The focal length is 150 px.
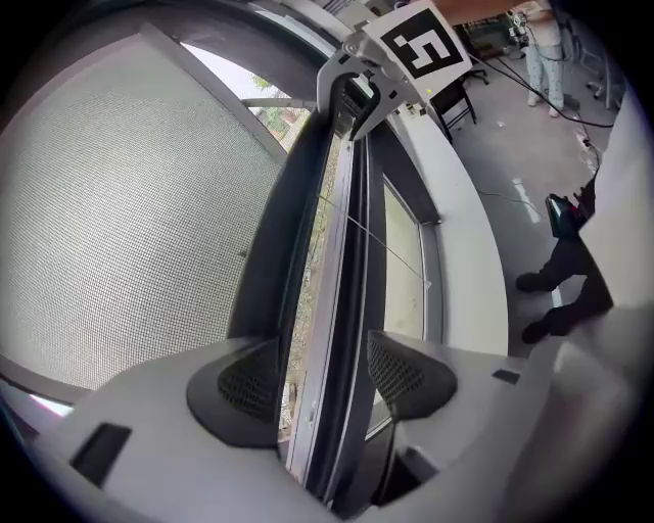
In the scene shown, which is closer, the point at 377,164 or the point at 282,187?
the point at 282,187

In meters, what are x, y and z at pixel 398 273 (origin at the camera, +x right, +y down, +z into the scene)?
(0.345, 0.061, 0.688)

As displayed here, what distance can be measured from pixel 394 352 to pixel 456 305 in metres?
0.770

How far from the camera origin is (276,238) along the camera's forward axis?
0.342ft

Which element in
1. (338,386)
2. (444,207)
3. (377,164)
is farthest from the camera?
(444,207)

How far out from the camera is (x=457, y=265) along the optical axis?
0.624 m

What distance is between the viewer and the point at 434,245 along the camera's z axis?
70.9 centimetres

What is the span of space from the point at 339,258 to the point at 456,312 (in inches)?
28.42

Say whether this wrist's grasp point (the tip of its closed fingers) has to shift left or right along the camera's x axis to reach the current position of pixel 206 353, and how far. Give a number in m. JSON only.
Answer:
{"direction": "left", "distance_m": 0.056}

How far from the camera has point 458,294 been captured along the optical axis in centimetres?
57.8

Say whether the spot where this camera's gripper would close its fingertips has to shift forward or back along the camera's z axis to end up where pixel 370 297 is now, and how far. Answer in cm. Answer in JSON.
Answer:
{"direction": "forward", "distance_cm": 6.8}

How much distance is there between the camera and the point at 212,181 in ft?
1.047

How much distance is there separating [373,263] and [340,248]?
0.047m

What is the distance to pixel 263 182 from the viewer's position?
465 millimetres

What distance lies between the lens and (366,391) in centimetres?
15.4

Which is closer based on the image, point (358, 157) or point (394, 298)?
point (358, 157)

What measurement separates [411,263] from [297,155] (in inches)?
29.17

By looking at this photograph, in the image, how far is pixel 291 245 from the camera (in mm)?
110

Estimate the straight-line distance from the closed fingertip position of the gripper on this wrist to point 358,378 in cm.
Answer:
8.5

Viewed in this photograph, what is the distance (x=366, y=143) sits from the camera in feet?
0.919

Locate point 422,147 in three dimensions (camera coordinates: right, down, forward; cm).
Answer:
(81.4, -94.5, 99.3)

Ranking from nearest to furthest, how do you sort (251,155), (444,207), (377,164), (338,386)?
(338,386) → (377,164) → (251,155) → (444,207)

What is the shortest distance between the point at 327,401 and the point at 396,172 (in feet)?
2.314

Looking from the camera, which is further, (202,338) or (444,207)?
(444,207)

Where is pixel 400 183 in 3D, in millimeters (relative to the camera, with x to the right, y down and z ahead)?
(321, -331, 584)

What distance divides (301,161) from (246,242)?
354 millimetres

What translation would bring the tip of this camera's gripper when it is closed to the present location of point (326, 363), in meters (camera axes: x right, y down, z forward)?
(-0.006, 0.056, 0.037)
